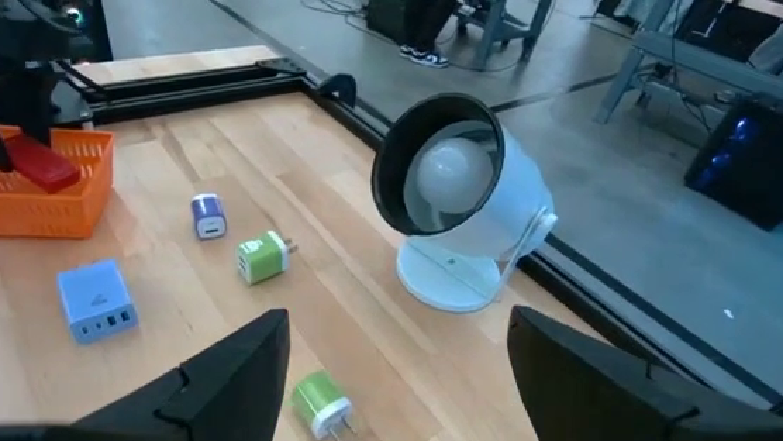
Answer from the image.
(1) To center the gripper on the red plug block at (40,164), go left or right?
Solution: left
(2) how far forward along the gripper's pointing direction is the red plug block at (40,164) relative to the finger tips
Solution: 0.309 metres
